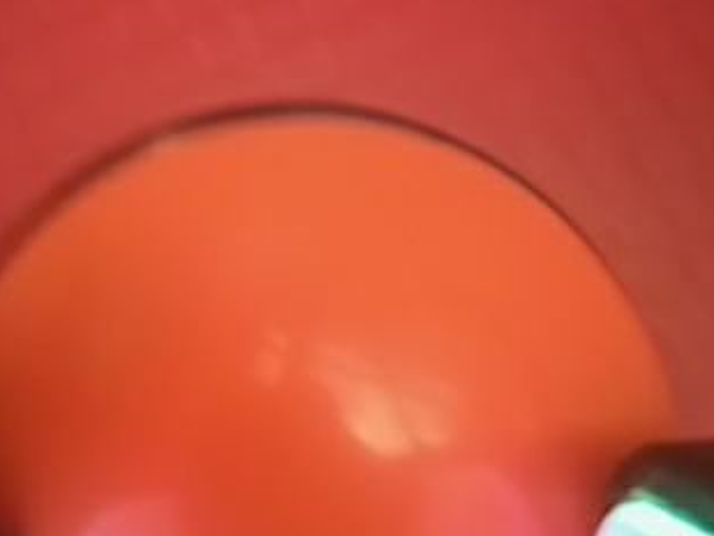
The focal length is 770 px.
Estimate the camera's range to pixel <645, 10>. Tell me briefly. I'd estimate 12.0 cm.
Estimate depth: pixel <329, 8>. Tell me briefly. 11.5 cm.
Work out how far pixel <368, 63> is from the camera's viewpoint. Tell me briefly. 11.5 cm from the camera.
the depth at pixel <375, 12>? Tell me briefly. Estimated at 11.6 cm.
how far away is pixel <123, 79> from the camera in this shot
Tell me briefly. 11.1 cm from the camera.
